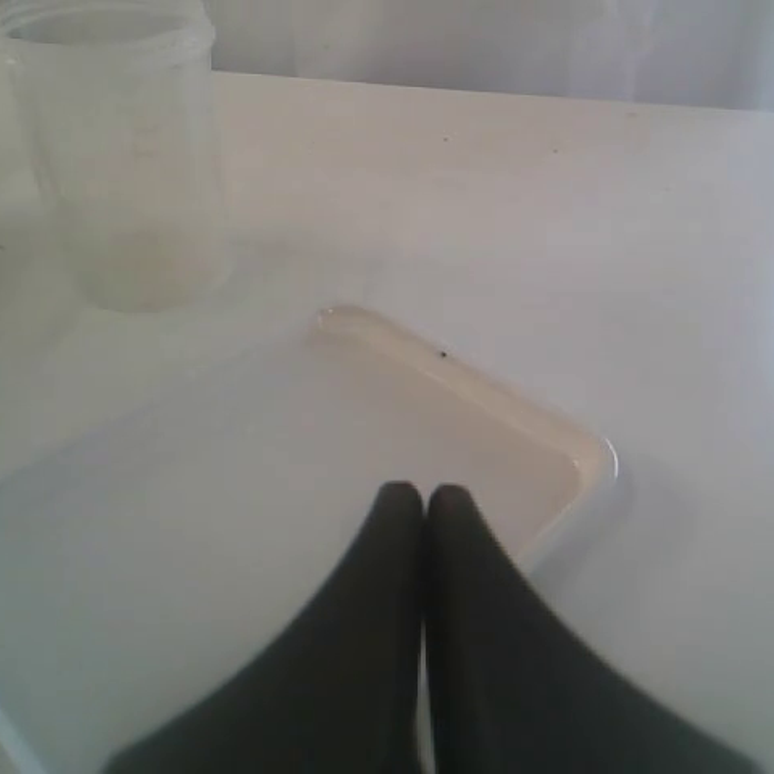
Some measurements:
Is a leftward sweep from the image centre the one that risks meeting the frosted plastic cup?

yes

If this picture were projected onto a screen, which side would the frosted plastic cup be on for the audience in front: left or right?

left

